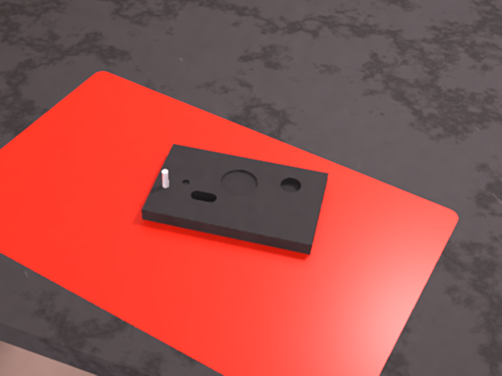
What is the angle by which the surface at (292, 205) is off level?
0°

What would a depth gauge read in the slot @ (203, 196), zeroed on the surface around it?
1.3 cm

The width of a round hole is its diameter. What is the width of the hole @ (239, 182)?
3.8 cm

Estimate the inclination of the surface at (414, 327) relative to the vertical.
90°

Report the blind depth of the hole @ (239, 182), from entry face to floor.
0.3 cm

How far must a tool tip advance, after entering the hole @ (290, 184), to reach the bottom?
0.8 cm

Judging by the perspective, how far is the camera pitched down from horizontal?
45°

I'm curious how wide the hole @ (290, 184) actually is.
2.1 cm

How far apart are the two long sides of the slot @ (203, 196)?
1.3 cm

